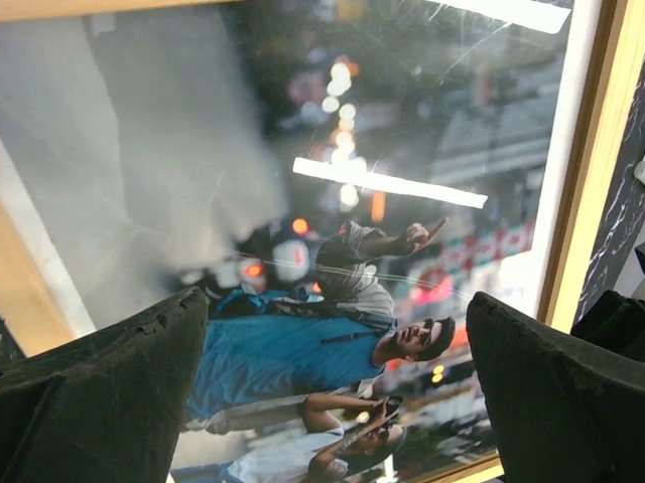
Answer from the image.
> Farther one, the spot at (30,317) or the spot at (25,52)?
The spot at (30,317)
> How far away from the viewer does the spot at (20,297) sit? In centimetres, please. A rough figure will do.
Approximately 22 cm
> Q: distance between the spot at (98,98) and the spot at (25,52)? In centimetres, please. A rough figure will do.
Approximately 3 cm
